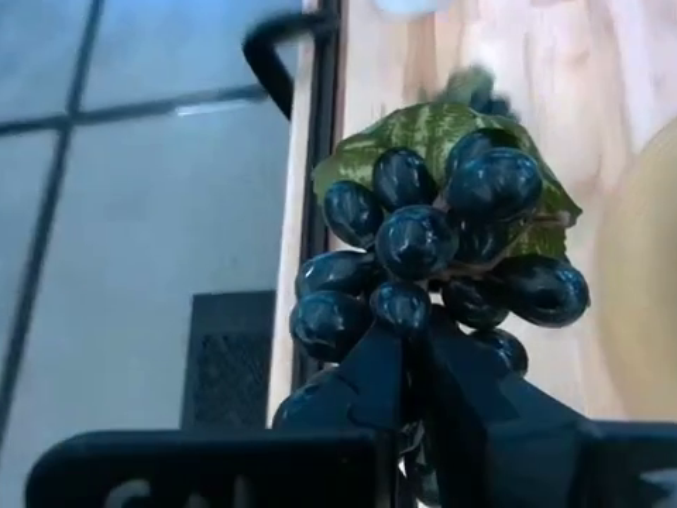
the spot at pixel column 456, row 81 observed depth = 37 cm.
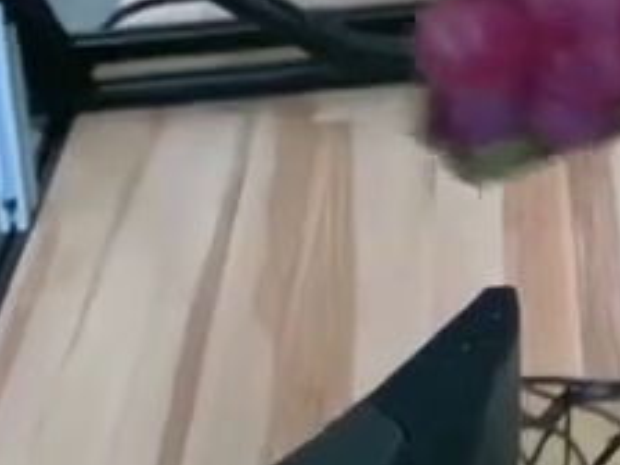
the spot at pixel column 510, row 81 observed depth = 13 cm.
